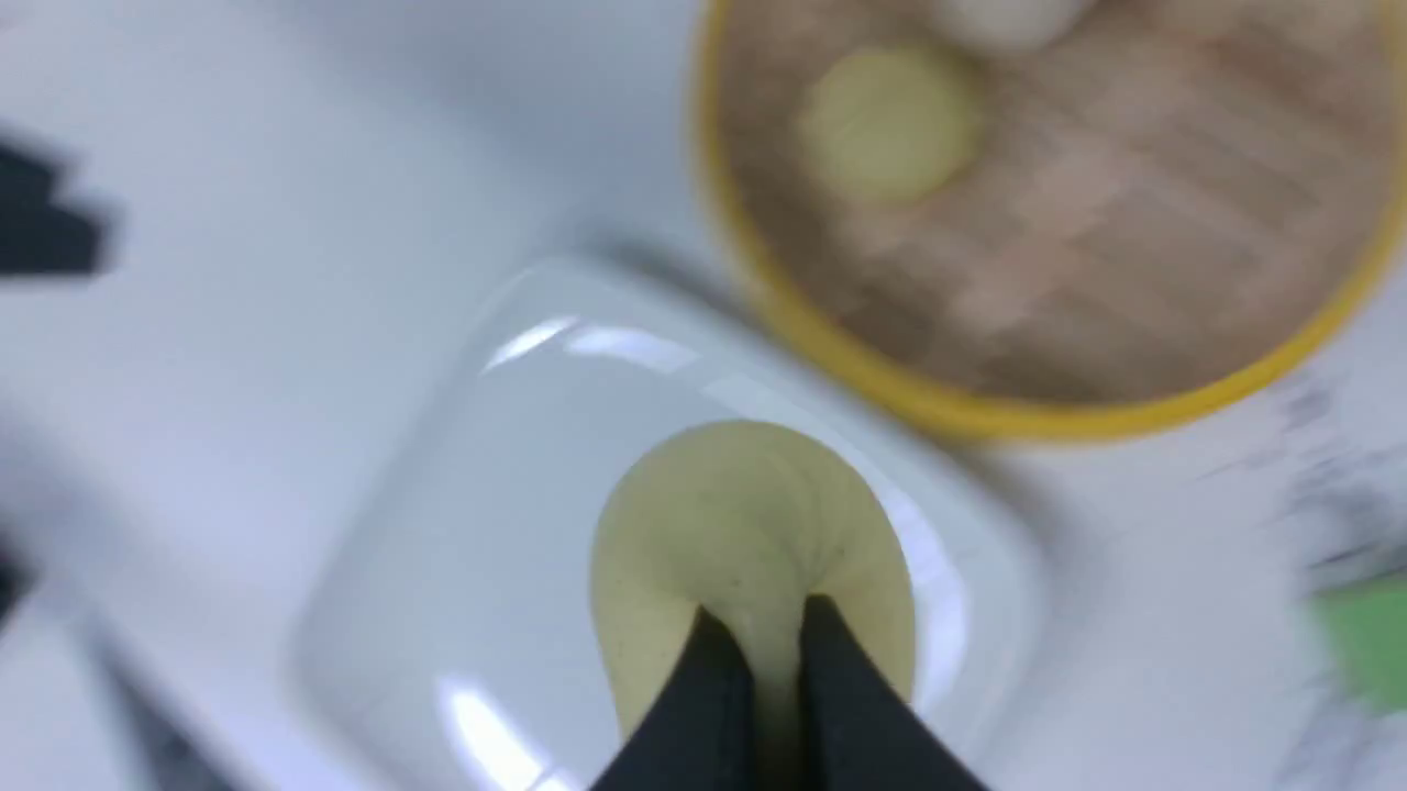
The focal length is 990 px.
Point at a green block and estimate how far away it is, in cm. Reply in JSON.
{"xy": [1360, 611], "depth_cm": 30.3}
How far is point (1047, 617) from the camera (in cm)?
35.0
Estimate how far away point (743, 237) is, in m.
0.338
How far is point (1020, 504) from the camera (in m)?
0.357
